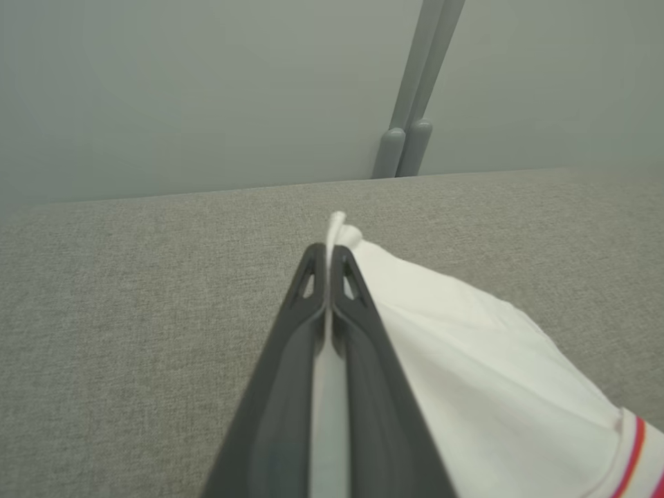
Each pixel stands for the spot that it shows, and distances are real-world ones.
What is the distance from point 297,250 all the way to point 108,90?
1.148 feet

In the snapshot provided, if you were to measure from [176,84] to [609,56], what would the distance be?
662 millimetres

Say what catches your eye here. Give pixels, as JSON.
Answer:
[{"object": "white sleeve", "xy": [481, 386]}]

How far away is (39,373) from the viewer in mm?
140

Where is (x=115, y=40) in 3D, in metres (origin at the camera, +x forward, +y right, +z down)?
(0.337, -0.232, -0.225)

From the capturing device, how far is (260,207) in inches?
8.98

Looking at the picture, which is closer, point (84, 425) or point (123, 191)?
point (84, 425)

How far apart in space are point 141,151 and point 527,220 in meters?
0.46

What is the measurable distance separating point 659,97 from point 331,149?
66.7cm

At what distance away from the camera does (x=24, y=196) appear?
1.409ft

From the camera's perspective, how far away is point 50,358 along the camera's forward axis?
0.475 ft

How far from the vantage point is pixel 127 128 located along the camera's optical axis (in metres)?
0.41

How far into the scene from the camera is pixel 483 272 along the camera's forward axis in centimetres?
20.4

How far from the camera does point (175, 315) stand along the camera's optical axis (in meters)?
0.17

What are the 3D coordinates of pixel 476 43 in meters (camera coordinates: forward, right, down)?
(0.475, 0.207, -0.292)

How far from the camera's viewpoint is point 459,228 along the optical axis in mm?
229

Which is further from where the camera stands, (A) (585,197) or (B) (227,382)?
(A) (585,197)

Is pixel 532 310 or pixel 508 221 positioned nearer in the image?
pixel 532 310
